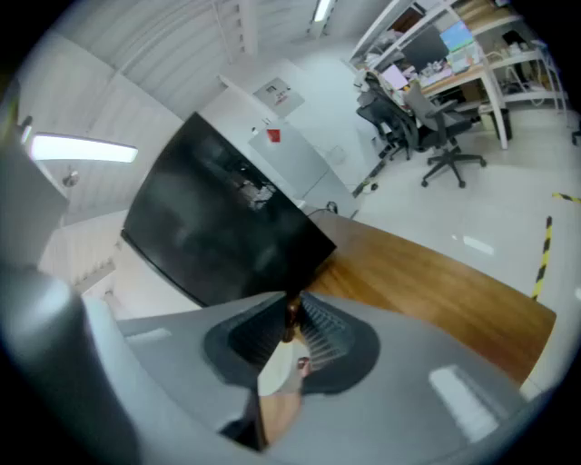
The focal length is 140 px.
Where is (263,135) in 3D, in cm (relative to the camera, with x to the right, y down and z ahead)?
(-29.2, -94.9, 125.4)

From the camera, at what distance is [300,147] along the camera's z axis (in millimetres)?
1377

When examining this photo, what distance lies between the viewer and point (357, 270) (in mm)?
258

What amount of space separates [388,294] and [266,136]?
156.5 centimetres

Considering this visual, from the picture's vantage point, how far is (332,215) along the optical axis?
1.693ft

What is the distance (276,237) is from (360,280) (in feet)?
0.622

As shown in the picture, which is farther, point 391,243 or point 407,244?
point 391,243

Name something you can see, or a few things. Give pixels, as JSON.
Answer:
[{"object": "spoon", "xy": [290, 317]}]

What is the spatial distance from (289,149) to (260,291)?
142.8 cm

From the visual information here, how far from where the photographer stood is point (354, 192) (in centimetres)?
189.4

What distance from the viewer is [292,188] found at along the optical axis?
142.6 centimetres

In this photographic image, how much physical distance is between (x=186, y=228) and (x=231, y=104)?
2.286 metres

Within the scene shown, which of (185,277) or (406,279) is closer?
(406,279)

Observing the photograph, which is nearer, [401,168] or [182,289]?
[182,289]

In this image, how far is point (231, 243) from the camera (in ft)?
0.896

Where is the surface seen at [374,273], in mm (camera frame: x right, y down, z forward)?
(151, 86, 221)

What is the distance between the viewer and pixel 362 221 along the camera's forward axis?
149.8cm

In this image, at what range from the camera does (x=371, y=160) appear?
185.2cm
